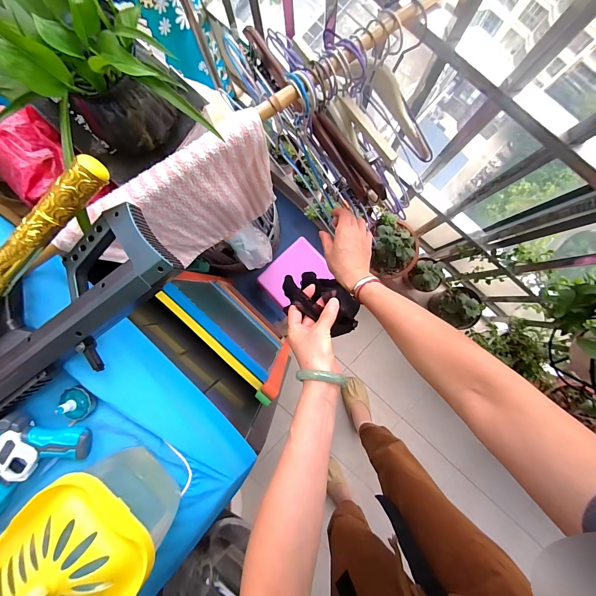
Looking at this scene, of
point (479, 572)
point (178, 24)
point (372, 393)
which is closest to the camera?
point (479, 572)

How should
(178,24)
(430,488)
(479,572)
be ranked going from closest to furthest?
1. (479,572)
2. (430,488)
3. (178,24)

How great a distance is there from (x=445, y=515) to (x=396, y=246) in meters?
0.640

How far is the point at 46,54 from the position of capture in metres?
0.246

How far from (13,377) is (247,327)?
0.567m

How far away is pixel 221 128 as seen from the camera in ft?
1.154

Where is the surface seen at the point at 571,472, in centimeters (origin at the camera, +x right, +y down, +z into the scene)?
(20.7, 13.2, 22.0)

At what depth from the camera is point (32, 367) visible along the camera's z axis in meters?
0.306

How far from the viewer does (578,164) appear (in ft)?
1.258

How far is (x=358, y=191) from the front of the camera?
46.8cm

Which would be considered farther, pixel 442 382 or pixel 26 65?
pixel 442 382

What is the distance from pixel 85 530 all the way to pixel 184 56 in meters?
0.999

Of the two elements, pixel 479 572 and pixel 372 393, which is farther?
pixel 372 393

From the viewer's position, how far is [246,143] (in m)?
0.383

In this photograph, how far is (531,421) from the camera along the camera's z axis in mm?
257

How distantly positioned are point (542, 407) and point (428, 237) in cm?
88.8

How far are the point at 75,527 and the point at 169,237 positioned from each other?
1.262 feet

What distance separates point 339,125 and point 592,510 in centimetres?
50.2

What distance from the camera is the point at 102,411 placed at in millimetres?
354

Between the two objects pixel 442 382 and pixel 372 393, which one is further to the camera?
pixel 372 393

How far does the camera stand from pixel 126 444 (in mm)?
356

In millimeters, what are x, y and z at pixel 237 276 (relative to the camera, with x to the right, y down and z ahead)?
(-241, -87, 1156)

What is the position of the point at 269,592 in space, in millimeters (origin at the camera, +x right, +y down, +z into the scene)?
(-26, 273, 270)
